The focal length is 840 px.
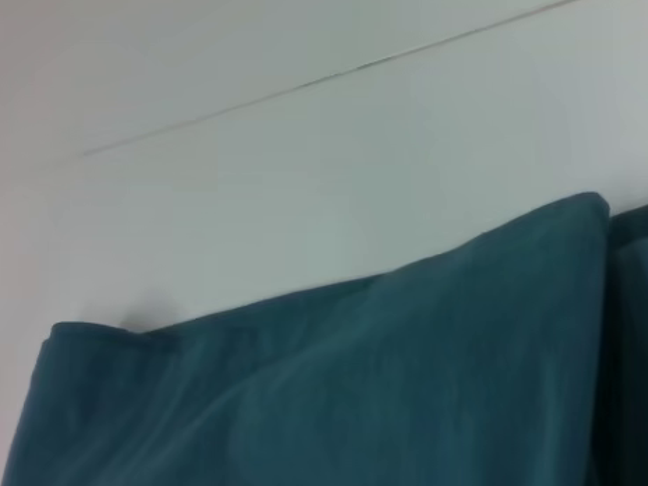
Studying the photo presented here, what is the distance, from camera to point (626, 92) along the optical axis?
274 mm

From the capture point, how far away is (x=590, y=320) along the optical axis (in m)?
0.22

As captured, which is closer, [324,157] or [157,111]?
[324,157]

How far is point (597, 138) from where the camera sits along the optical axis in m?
0.27

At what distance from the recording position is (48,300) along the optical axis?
0.42m

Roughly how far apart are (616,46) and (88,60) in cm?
32.2

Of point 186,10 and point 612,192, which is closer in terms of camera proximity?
point 612,192

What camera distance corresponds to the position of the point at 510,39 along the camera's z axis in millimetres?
314

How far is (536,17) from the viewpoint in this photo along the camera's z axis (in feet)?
1.02

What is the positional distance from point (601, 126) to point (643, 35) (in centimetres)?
3.5

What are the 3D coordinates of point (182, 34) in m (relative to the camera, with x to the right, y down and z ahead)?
(-0.075, -0.111, 0.453)

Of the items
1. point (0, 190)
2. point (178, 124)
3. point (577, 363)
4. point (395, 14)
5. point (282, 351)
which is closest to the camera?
point (577, 363)

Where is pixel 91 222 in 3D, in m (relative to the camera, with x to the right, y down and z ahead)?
(-0.115, -0.010, 0.427)

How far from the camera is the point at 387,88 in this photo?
34.2 centimetres

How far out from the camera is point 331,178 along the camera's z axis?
13.36 inches

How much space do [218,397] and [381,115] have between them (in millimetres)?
127

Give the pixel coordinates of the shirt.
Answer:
[326, 435]

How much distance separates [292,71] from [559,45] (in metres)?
0.13
